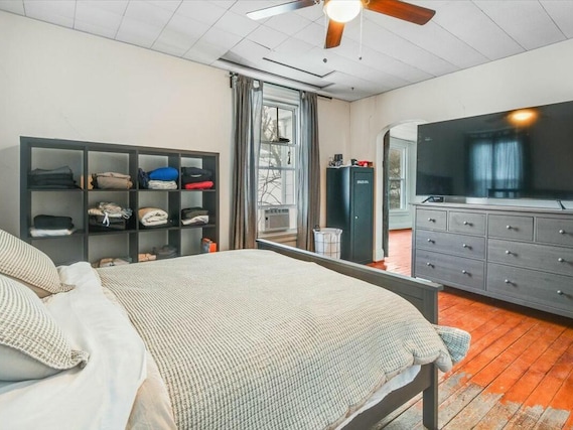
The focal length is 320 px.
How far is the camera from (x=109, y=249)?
3.20 metres

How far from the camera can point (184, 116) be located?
3.58 meters

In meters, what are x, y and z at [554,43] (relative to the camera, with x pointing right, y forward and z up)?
(2.58, 2.97, 1.65)

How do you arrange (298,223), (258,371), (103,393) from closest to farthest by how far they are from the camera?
(103,393)
(258,371)
(298,223)

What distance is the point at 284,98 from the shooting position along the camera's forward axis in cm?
444

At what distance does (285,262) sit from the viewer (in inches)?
76.4

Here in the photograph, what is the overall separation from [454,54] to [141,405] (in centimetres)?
394

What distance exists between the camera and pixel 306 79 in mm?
4122

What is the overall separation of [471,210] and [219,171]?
2693 millimetres

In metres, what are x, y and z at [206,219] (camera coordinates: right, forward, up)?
(-0.84, 3.38, -0.04)

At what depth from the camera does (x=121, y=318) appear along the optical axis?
1035 mm

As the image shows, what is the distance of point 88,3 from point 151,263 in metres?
2.12

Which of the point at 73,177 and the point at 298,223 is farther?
the point at 298,223

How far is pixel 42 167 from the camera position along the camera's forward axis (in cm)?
287

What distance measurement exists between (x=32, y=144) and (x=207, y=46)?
5.86ft

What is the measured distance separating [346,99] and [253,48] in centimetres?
218

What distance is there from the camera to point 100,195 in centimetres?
313

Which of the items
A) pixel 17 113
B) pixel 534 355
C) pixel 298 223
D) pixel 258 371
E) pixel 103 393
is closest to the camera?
pixel 103 393

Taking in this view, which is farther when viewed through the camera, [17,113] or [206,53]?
[206,53]

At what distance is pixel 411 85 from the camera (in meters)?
4.25

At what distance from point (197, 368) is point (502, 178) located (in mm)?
3427

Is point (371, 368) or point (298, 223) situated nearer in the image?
point (371, 368)

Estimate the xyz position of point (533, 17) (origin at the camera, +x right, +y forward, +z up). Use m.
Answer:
(2.05, 2.56, 1.64)
